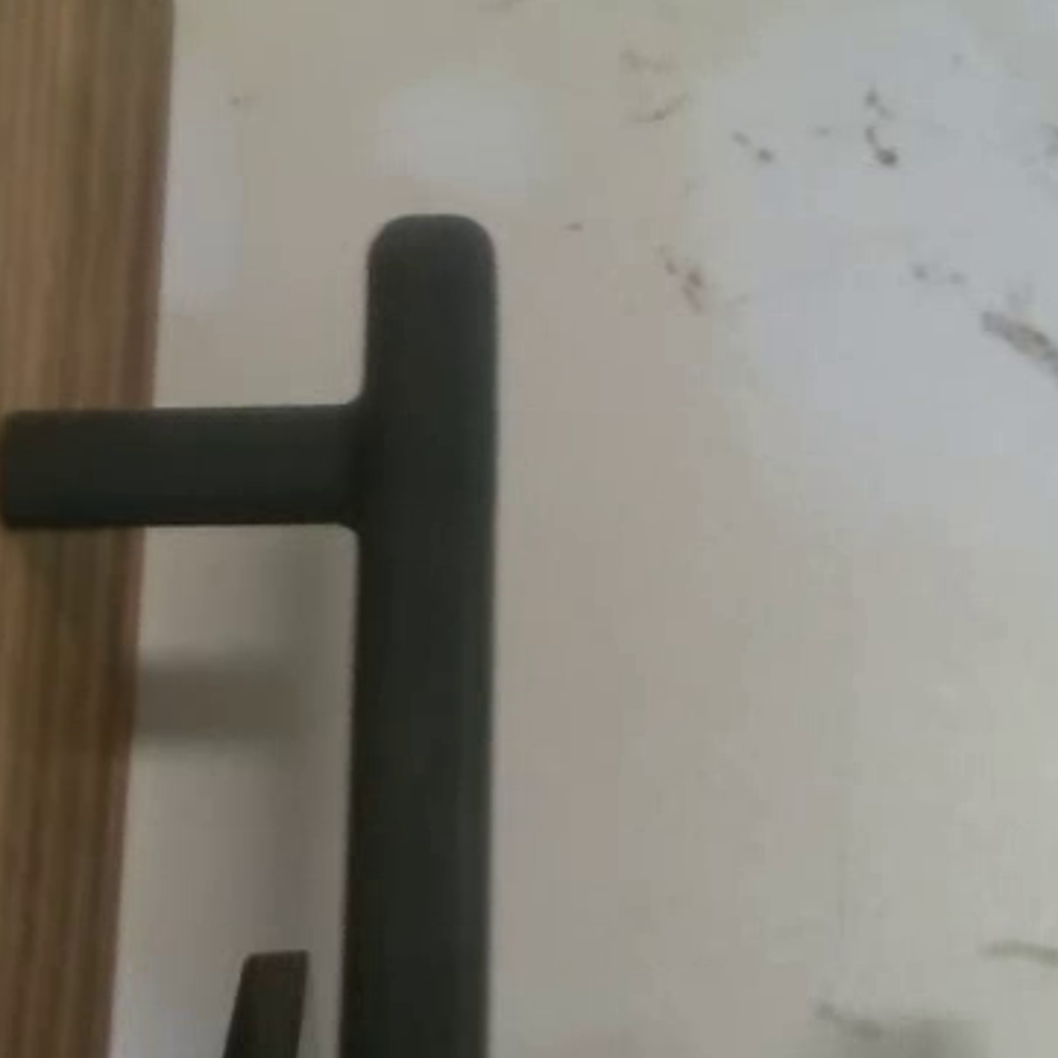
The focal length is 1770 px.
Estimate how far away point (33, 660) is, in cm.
20.9
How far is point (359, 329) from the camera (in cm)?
27.0
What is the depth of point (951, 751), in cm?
24.3
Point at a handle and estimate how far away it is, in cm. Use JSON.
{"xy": [423, 719], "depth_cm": 17.7}
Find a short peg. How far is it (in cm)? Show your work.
Location: (180, 464)
Opposite edges: (174, 407), (177, 525)
Apparent size = sqrt((177 - 174)**2 + (525 - 407)**2) = 118 px
Real size ~ 1.3 cm
Distance from the camera = focal length * real size / apparent size = 1770 * 1.3 / 118 = 19.5 cm
